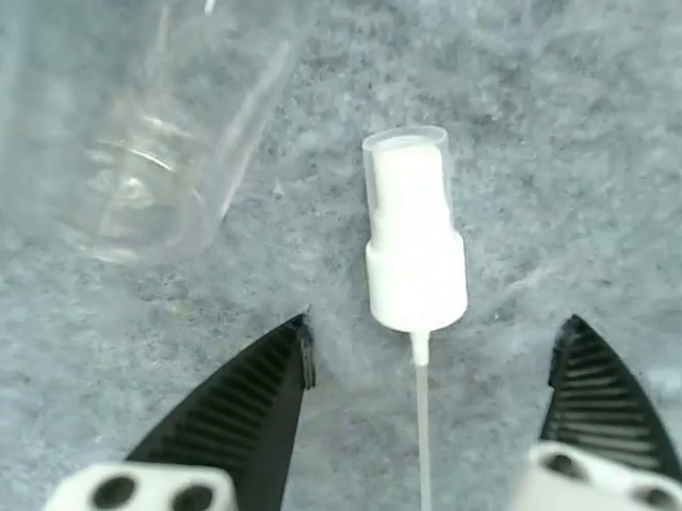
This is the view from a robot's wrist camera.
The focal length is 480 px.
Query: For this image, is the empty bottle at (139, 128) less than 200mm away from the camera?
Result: yes
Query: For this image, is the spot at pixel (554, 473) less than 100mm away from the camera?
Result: yes
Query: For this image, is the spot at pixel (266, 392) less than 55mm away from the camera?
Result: no
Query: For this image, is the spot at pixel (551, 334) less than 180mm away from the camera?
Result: yes
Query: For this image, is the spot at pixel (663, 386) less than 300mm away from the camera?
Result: yes
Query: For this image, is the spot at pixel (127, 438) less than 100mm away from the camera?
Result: no
